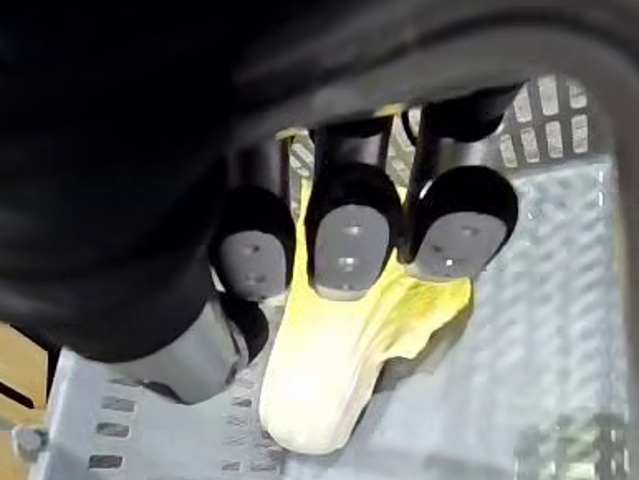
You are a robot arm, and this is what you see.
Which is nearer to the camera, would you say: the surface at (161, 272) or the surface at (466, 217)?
The surface at (161, 272)
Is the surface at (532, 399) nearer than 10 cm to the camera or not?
No
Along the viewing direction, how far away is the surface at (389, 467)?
31.7 cm
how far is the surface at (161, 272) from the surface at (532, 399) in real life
28.9 cm
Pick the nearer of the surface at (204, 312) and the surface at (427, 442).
The surface at (204, 312)
